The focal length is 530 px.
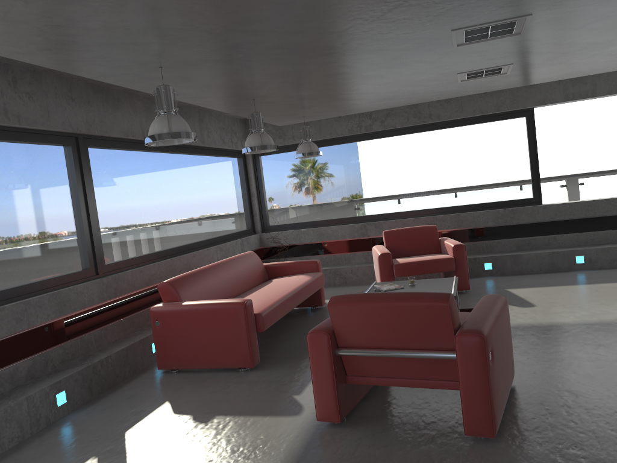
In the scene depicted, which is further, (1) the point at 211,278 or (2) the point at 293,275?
(2) the point at 293,275

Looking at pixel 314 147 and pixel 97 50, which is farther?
pixel 314 147

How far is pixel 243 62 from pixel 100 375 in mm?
3049

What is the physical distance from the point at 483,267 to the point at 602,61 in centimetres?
333

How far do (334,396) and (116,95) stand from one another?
4281 millimetres

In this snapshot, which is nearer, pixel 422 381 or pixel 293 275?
pixel 422 381

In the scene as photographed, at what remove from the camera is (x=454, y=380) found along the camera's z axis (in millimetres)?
3321

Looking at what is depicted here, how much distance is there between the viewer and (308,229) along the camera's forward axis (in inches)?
366

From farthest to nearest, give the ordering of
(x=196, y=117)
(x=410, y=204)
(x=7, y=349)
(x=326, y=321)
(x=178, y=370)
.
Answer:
(x=410, y=204) → (x=196, y=117) → (x=178, y=370) → (x=7, y=349) → (x=326, y=321)

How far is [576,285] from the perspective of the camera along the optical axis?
22.3ft

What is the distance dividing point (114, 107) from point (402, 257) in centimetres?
431

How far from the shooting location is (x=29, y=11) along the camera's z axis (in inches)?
105

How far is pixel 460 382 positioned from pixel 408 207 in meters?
5.99

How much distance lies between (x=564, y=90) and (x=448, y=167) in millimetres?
1995

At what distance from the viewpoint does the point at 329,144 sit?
9161 mm

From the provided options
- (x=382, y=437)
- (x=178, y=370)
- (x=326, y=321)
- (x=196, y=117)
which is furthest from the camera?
(x=196, y=117)

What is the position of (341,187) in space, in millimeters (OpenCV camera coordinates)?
(568, -766, 9240)

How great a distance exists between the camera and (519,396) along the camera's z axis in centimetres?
370

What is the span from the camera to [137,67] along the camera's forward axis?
3921 mm

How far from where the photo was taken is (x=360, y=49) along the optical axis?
420cm

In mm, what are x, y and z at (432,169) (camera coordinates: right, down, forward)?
(2041, -1013, 8764)

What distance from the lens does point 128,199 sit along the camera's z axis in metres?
6.25

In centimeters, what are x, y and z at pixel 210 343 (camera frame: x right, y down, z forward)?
(-92, 105, 501)
